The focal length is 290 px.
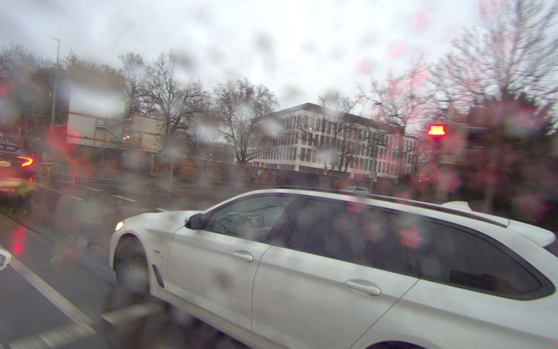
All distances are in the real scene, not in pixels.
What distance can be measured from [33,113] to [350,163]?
42329 millimetres

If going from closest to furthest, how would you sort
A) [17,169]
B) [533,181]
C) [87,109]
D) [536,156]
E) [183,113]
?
1. [17,169]
2. [533,181]
3. [536,156]
4. [183,113]
5. [87,109]

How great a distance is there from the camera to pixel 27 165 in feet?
24.6

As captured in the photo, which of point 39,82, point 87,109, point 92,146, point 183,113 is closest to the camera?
point 183,113

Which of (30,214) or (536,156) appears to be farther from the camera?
(536,156)

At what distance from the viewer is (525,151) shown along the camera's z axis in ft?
63.5

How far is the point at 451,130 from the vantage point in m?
5.92

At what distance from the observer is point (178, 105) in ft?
80.1

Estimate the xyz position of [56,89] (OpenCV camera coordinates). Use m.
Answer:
(-15.06, -6.01, 19.29)

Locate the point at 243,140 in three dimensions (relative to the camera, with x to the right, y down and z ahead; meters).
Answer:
(-7.70, -8.57, 60.90)

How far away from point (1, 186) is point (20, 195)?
0.48 meters

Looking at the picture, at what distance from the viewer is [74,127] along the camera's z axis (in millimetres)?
36571

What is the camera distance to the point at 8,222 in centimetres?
688

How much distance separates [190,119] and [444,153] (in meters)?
26.4

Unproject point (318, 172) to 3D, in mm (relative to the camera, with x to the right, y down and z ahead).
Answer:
(5099, -1334, 38795)

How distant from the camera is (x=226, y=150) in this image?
68572mm

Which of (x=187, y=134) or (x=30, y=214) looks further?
(x=187, y=134)

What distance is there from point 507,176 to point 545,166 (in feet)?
6.61

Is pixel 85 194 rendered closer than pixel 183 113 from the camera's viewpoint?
No

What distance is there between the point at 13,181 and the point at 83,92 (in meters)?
36.9

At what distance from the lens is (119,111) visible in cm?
3908

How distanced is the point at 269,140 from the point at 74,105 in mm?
26011

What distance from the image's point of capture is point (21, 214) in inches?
291
